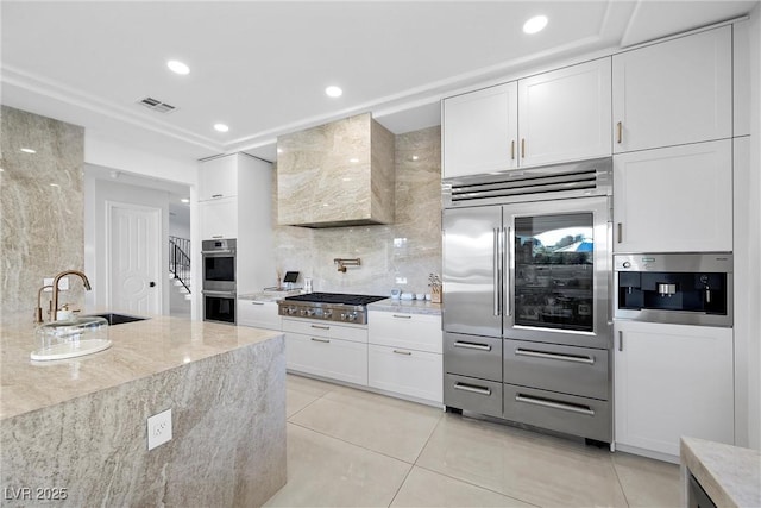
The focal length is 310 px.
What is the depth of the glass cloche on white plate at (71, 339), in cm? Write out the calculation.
Edge pixels: (30, 355), (112, 341)
True size ≈ 37.4 cm
Size in the image = √((112 − 30)² + (355 − 341)²) = 83 px
Depth = focal length × true size / size in the image = 310 × 37.4 / 83 = 139.7 cm
